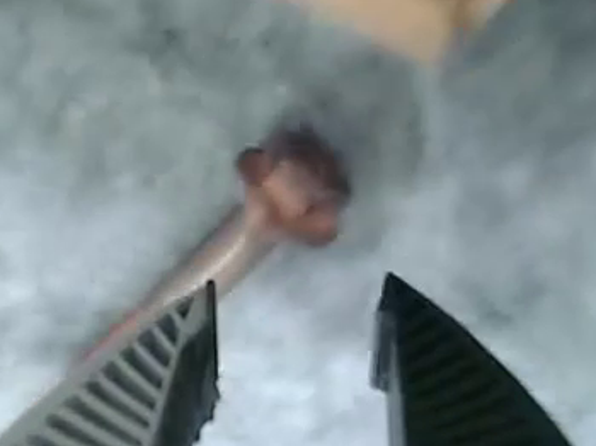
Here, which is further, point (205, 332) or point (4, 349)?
point (4, 349)

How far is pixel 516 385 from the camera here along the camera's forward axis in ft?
0.333

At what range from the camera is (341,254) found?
15.2 centimetres

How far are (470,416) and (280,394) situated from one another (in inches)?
3.02

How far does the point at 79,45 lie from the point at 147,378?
0.222 ft

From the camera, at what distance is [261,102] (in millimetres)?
143

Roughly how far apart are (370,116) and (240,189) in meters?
0.029

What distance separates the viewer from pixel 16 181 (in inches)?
6.08

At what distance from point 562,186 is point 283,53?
0.056 m

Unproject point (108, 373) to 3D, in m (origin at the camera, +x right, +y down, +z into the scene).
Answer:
(-0.026, 0.021, 0.107)

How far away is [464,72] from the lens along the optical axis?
5.26 inches

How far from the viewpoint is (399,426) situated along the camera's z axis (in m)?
0.098

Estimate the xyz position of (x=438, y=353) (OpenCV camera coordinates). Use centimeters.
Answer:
(2.0, 1.9, 11.0)

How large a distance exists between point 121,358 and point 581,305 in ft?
0.294

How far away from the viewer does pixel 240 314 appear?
0.524 feet

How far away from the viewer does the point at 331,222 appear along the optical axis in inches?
5.63

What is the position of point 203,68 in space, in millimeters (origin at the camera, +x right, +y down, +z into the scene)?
(-17, -28, 142)

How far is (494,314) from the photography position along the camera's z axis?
0.504 ft

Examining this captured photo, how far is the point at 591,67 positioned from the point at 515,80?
0.013 meters
